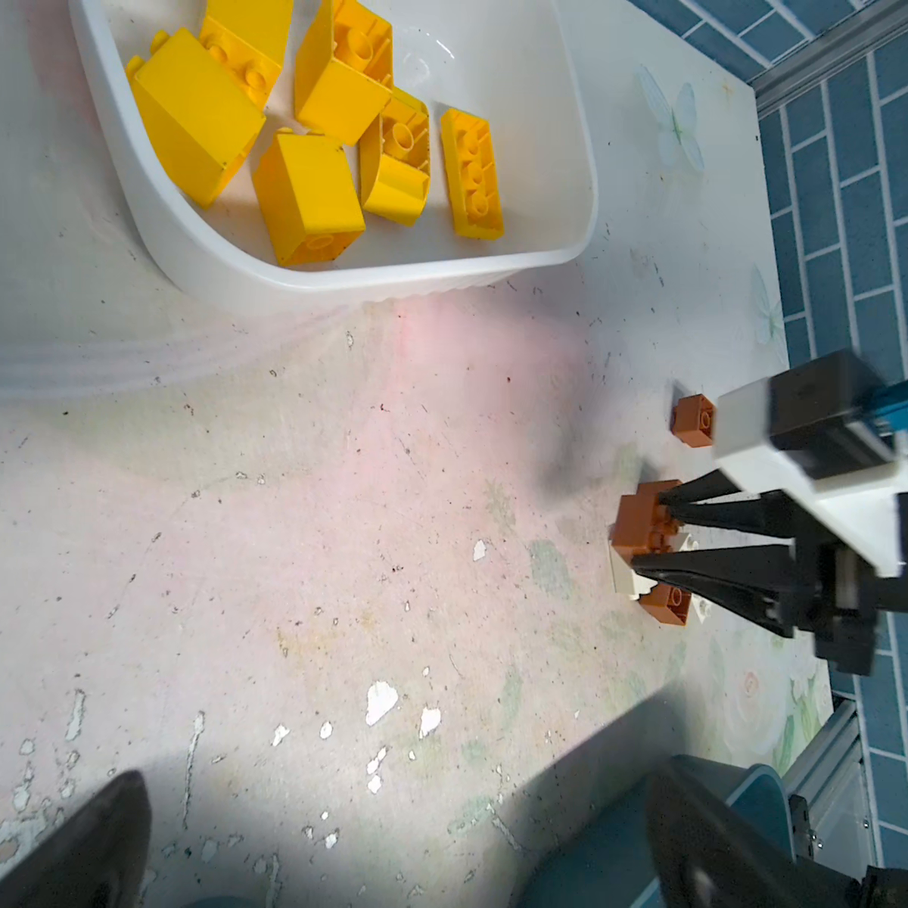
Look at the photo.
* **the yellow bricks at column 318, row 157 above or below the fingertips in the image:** Above
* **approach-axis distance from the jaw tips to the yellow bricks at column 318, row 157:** 20 centimetres
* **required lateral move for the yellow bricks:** Left
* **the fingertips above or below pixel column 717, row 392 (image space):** Below
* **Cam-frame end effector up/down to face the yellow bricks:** Up
